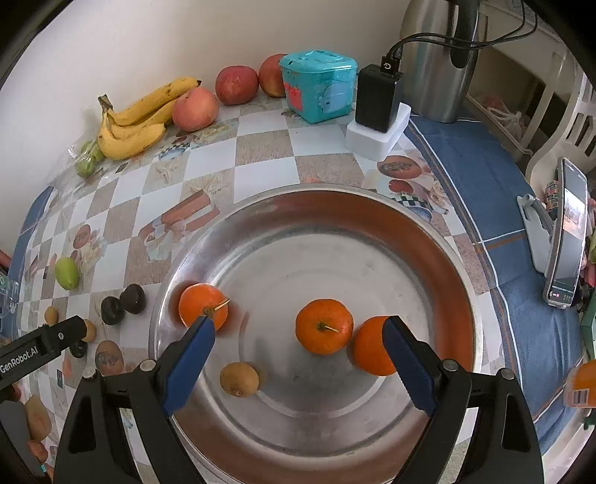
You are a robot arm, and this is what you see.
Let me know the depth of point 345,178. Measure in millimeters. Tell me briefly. Maybe 215 mm.
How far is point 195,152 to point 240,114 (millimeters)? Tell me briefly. Looks like 97 mm.
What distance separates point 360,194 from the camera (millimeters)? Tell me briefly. Roughly 167 mm.
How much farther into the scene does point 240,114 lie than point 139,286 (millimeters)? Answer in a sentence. Point 240,114 is farther by 118 mm.
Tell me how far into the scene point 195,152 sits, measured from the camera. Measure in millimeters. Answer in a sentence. Point 195,152 sits about 256 mm away.
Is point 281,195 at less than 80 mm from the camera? No.
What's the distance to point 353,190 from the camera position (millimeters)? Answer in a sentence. The depth is 169 mm.
